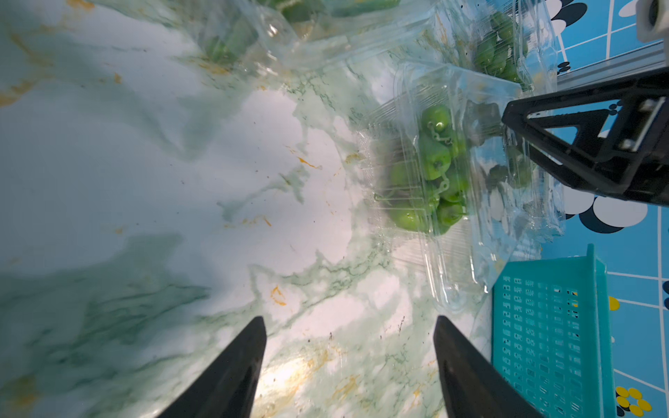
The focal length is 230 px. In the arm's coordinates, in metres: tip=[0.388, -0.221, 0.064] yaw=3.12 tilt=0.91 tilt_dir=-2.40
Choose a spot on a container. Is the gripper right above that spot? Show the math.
Container: at (449, 187)
Going straight down, the gripper lands at: (283, 299)
Gap right in the image ≈ 0.104 m
Gap up in the image ≈ 0.063 m
Image right, in the arm's axes = (cos(yaw), sin(yaw)) = (cos(3.12), sin(3.12)) = (-1.000, 0.022)
Image up, in the arm's axes = (-sin(yaw), cos(yaw)) = (-0.022, -1.000)
Move = gap right × image right + gap up × image up = 0.104 × (-1.000, 0.022) + 0.063 × (-0.022, -1.000) = (-0.105, -0.061) m
Goal = tip + move = (0.388, -0.221) + (-0.105, -0.061) = (0.283, -0.282) m
Length of the move = √((-0.105)² + (-0.061)²) = 0.121 m
Lined up (within 0.02 m)? 0.121 ≥ 0.02, so no
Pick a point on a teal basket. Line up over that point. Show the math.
Teal basket: at (551, 327)
Going straight down, the gripper lands at: (283, 299)
Gap right in the image ≈ 0.300 m
Gap up in the image ≈ -0.074 m
Image right, in the arm's axes = (cos(yaw), sin(yaw)) = (cos(3.12), sin(3.12)) = (-1.000, 0.022)
Image up, in the arm's axes = (-sin(yaw), cos(yaw)) = (-0.022, -1.000)
Move = gap right × image right + gap up × image up = 0.300 × (-1.000, 0.022) + (-0.074) × (-0.022, -1.000) = (-0.298, 0.081) m
Goal = tip + move = (0.388, -0.221) + (-0.298, 0.081) = (0.090, -0.140) m
Length of the move = √((-0.298)² + 0.081²) = 0.309 m
Lined up already (within 0.02 m)? 0.309 ≥ 0.02, so no
